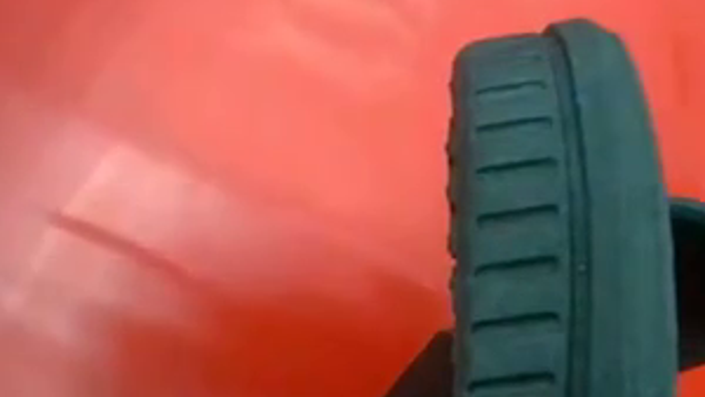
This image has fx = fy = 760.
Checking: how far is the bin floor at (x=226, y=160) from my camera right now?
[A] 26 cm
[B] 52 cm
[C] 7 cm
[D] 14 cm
A
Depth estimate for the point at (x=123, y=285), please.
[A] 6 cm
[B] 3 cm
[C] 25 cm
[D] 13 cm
C
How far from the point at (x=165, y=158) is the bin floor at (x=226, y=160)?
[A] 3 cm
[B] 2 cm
B
